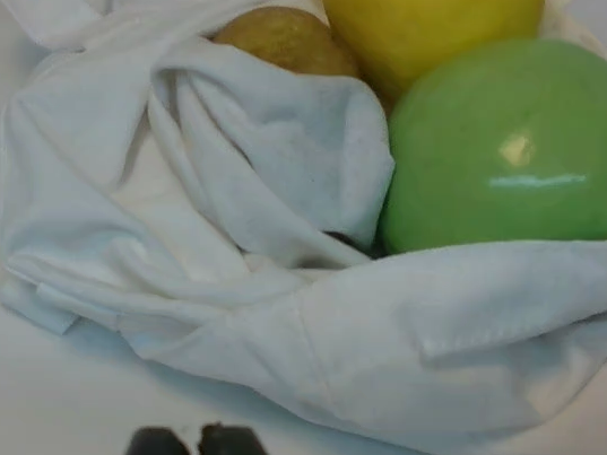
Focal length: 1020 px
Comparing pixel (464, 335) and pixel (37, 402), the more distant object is pixel (37, 402).
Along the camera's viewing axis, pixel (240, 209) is 28.2cm out.
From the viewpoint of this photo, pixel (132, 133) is 29.5cm away.
